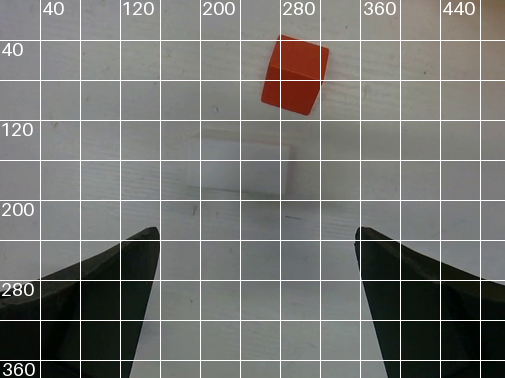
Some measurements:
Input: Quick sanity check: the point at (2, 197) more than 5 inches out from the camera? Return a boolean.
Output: True
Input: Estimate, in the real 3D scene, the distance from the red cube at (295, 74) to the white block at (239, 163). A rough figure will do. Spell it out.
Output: Two inches.
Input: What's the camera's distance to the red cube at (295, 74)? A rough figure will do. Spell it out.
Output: Seven inches.
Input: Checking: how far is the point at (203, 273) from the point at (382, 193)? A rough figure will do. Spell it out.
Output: Five inches.
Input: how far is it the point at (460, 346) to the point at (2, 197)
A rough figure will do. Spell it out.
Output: Ten inches.
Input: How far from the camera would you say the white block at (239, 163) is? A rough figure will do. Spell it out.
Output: Seven inches.
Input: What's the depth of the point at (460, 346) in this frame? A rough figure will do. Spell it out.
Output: Three inches.
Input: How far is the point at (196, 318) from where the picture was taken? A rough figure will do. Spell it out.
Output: Nine inches.
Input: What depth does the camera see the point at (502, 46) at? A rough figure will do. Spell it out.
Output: Seven inches.
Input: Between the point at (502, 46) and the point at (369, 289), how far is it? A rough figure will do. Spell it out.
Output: Six inches.
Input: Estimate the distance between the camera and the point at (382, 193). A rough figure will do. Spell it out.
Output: Eight inches.
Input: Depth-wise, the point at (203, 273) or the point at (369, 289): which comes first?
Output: The point at (369, 289).
